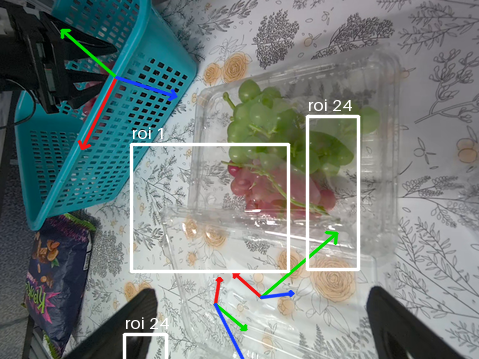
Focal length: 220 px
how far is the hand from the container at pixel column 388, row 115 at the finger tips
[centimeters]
17.6 cm
